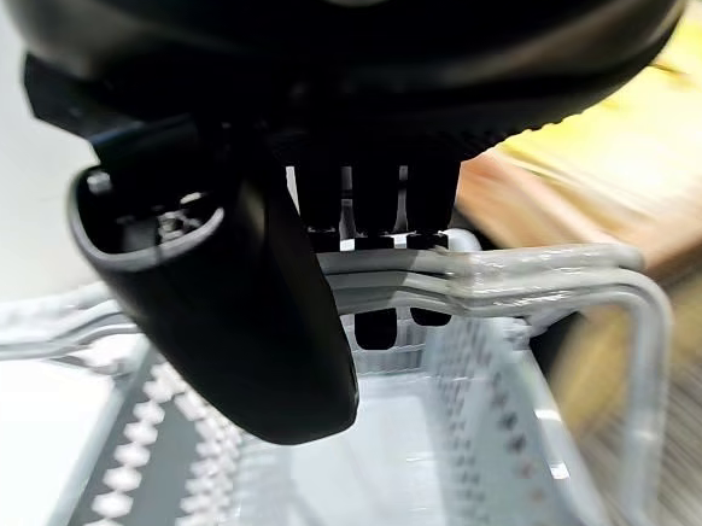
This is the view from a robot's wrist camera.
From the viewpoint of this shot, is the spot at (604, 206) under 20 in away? yep
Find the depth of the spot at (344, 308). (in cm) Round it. 10 cm
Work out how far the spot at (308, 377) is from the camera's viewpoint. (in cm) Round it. 7 cm
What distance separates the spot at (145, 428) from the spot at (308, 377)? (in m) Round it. 0.21 m
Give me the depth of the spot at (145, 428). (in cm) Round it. 22 cm
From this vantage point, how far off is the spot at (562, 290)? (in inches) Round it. 4 in
